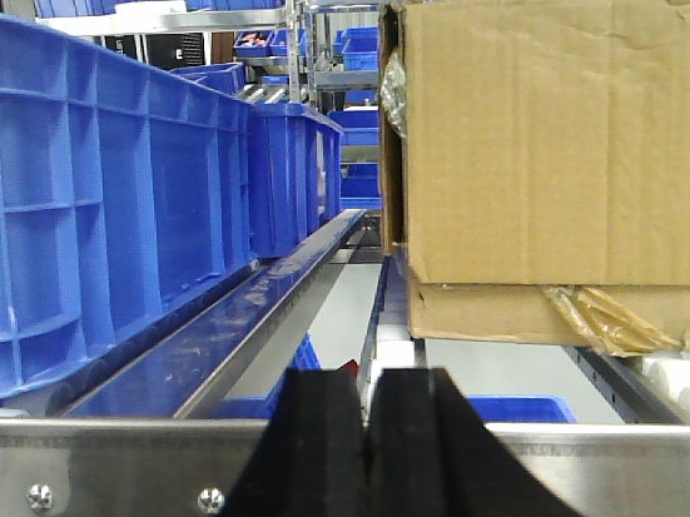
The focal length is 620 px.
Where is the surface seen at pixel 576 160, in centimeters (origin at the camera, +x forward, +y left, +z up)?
(32.1, -12.1, 5.1)

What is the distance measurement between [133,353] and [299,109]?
382 mm

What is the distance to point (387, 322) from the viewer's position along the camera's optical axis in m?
0.40

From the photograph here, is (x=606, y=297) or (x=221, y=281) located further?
(x=221, y=281)

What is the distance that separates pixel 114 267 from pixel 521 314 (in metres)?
0.23

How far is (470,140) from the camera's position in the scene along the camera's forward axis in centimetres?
33.1

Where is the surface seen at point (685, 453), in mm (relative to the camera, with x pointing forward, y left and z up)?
(182, -100, -57)

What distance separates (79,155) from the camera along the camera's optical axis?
303 millimetres

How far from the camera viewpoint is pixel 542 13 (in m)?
0.32

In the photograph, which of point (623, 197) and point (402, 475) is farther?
point (623, 197)

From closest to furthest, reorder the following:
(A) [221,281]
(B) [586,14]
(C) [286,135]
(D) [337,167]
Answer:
1. (B) [586,14]
2. (A) [221,281]
3. (C) [286,135]
4. (D) [337,167]

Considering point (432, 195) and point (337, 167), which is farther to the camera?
point (337, 167)

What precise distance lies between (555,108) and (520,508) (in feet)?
0.93

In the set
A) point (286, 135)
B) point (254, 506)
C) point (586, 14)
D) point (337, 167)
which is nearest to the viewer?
point (254, 506)

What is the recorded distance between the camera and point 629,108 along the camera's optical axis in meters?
0.31

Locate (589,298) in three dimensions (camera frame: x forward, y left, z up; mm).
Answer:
(332, -131, -22)

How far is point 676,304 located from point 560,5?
0.17m

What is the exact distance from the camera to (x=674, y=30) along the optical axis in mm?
302

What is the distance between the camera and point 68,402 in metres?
0.29

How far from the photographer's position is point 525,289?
1.120 feet

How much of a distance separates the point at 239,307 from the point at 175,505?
0.683 feet

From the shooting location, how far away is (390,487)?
0.08m
